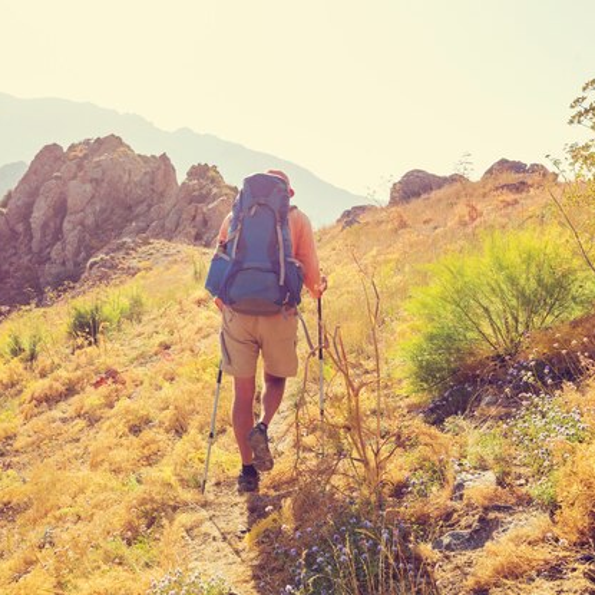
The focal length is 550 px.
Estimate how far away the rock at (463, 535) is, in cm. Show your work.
Endpoints: (433, 547), (498, 522)
Real span ≈ 34.9 cm
Apparent span = √((498 - 433)² + (547 - 522)²) = 70 px
Distance = focal length · real span / apparent span = 550 · 34.9 / 70 = 274.2 cm
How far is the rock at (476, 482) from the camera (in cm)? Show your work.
Endpoints: (452, 492), (496, 477)
Real span ≈ 26.1 cm
Apparent span = √((496 - 452)² + (492 - 477)²) = 46 px
Distance = focal length · real span / apparent span = 550 · 26.1 / 46 = 312.1 cm
